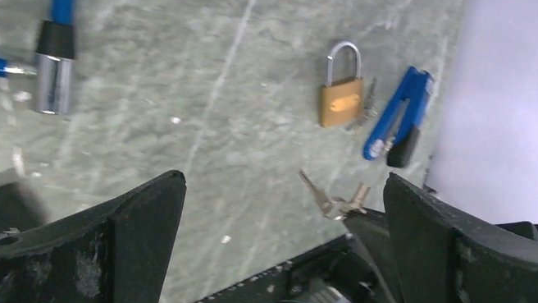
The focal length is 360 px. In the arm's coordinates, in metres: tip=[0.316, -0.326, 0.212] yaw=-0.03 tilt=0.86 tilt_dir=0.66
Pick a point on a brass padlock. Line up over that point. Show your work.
Brass padlock: pixel (339, 98)
Going straight down, the gripper lands at: (128, 88)
Gap right in the image ≈ 0.230 m
Gap up in the image ≈ -0.044 m
Image right, in the arm's axes = (cos(yaw), sin(yaw)) = (cos(-0.03), sin(-0.03)) = (1.000, -0.030)
Image up, in the arm's axes = (-sin(yaw), cos(yaw)) = (0.030, 1.000)
Move = gap right · image right + gap up · image up = 0.230 · (1.000, -0.030) + (-0.044) · (0.030, 1.000) = (0.229, -0.051) m
Goal = tip + move = (0.316, -0.326) + (0.229, -0.051) = (0.545, -0.377) m
Distance to move = √(0.229² + (-0.051)²) = 0.235 m
Lined up before moving (within 0.02 m)? 0.235 ≥ 0.02, so no
